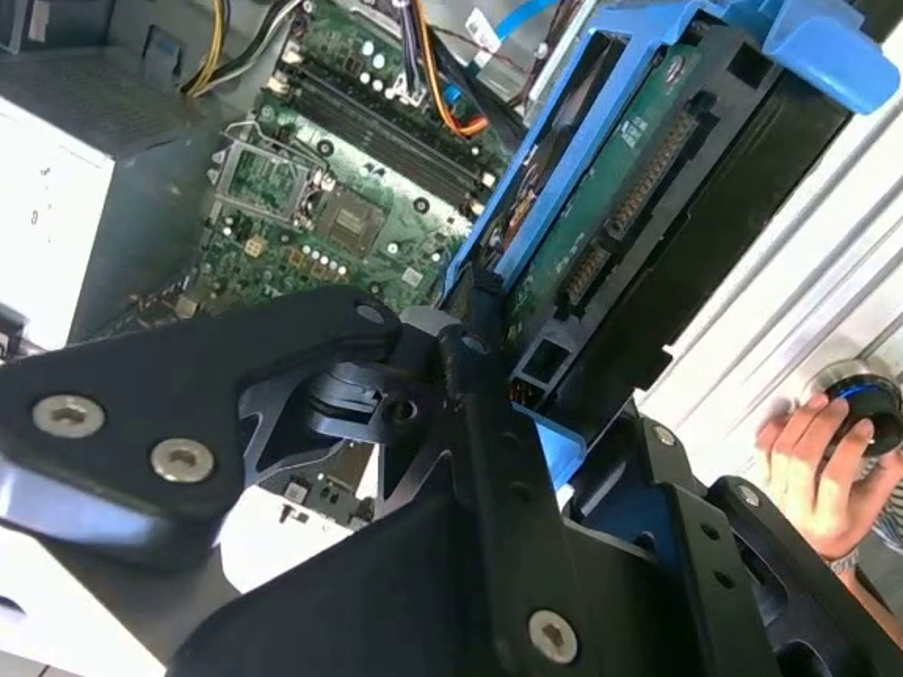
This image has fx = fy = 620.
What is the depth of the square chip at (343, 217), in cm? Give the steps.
True size ≈ 4.3 cm
Edge pixels: (322, 205), (375, 235)
Size in the image = √((375 − 322)² + (235 − 205)²) = 61 px
Distance = focal length × true size / size in the image = 620 × 4.3 / 61 = 43.7 cm
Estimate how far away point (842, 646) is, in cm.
9.3
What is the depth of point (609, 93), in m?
0.133
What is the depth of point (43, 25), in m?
0.333
